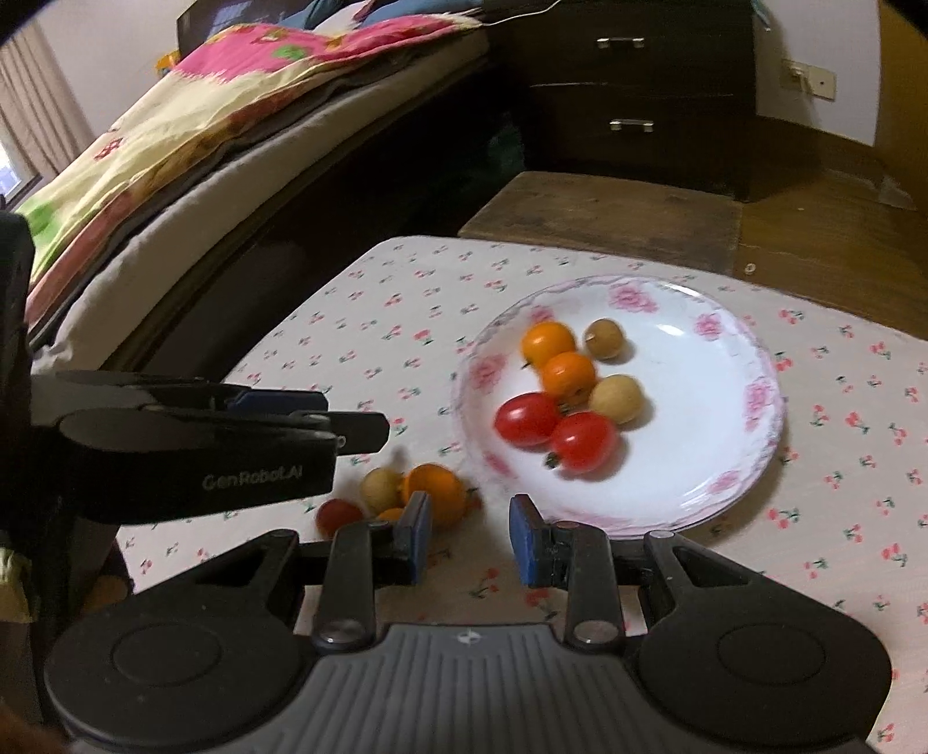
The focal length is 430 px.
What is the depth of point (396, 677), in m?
0.047
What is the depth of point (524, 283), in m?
0.349
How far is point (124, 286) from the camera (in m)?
0.288
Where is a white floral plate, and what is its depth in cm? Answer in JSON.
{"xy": [707, 433], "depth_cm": 21.4}
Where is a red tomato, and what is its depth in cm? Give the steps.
Location: (526, 420)
Opposite edges: (498, 433), (557, 408)
Span in the image = sqrt((557 - 498)^2 + (433 - 408)^2) = 64 px
Physical span: about 3.5 cm
Distance = focal length * physical span / span in the image = 430 * 3.5 / 64 = 23.5 cm
